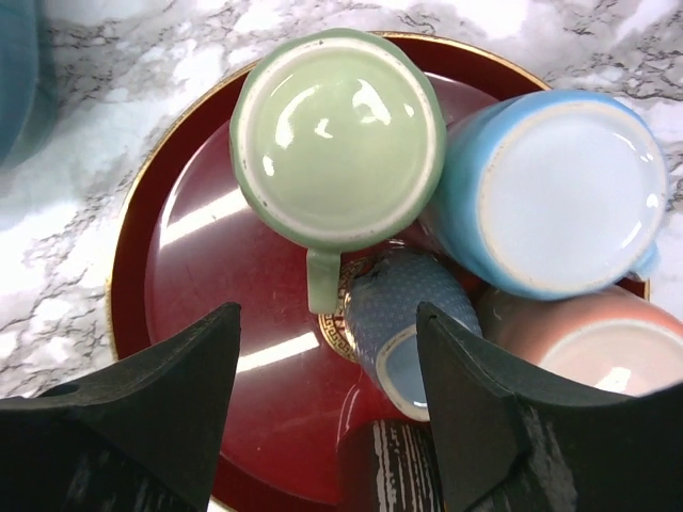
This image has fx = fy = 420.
If someone looks at a mirrored copy of this photo, which side, right or left, should they search for the red plate at <195, 251>?
right
If a cursor moved straight across the picture from left to right, would it pass the pale green mug at <337, 128> before the blue mug at <546, 205>?
yes
If y grows downward from the top of the photo, does the blue mug at <546, 205> have a smaller y than the pale green mug at <337, 128>?
no
For the blue mug at <546, 205> to have a larger x coordinate than the pale green mug at <337, 128>, which way must the x-axis increase across the image: right or left?
right
